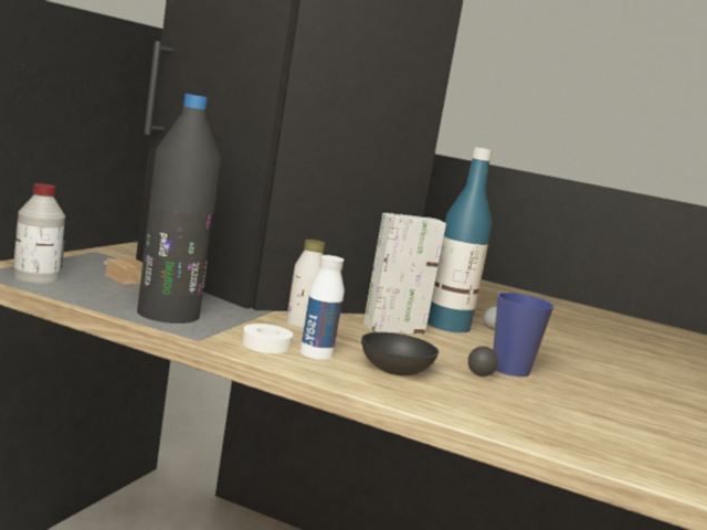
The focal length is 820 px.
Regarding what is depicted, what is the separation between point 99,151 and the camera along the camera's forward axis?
1.784m

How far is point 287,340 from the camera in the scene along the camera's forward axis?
1.102 m

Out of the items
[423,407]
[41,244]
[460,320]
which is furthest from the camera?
[460,320]

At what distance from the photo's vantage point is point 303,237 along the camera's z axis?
1.281 m

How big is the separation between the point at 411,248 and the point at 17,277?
59.0 centimetres

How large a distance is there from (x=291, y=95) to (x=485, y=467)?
105.4 cm

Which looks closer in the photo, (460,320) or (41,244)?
(41,244)

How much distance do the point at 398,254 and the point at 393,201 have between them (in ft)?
0.390

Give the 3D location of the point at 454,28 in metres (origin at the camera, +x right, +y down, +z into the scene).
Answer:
(0.161, -0.377, 1.302)

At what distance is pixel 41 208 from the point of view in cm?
121.3

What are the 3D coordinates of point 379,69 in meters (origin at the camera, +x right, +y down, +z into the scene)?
(0.040, -0.302, 1.265)

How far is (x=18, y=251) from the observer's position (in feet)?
4.014

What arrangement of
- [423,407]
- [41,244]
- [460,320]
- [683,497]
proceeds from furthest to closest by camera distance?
[460,320] > [41,244] > [423,407] > [683,497]

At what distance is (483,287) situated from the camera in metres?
1.748

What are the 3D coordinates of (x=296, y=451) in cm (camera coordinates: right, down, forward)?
(-14.3, 47.0, 207.8)

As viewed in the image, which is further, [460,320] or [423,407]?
[460,320]

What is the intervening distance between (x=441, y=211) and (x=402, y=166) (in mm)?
540

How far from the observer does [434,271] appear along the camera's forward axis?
50.49 inches

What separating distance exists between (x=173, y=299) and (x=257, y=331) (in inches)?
5.07

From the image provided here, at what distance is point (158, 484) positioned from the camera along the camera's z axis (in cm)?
221.0

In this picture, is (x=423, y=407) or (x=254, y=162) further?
(x=254, y=162)

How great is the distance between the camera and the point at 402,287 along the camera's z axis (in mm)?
1270

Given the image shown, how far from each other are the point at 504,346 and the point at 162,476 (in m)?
1.396
